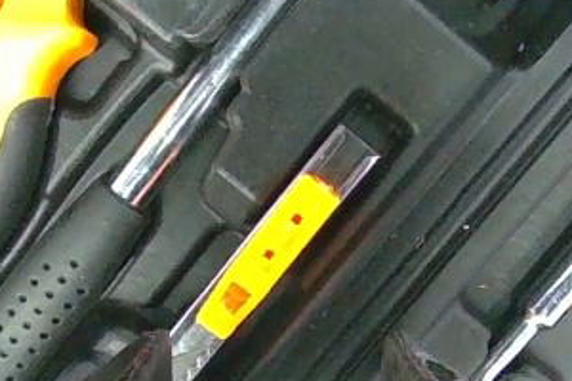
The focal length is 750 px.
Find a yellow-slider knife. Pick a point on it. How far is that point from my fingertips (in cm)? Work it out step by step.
Where the fingertips would meet: pixel (274, 349), depth ~ 14.9 cm
Yellow-slider knife: pixel (272, 248), depth ~ 15.4 cm
Ahead = object depth - fingertip depth = 15.4 - 14.9 = 0.5 cm
Right of the fingertips ~ -0.1 cm
Down from the fingertips ~ -2.0 cm
Distance = sqrt(ahead**2 + right**2 + down**2) = sqrt(0.5**2 + (-0.1)**2 + (-2.0)**2) = 2.1 cm
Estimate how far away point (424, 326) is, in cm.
15.7
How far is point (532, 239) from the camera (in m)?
0.159
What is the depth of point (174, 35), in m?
0.152
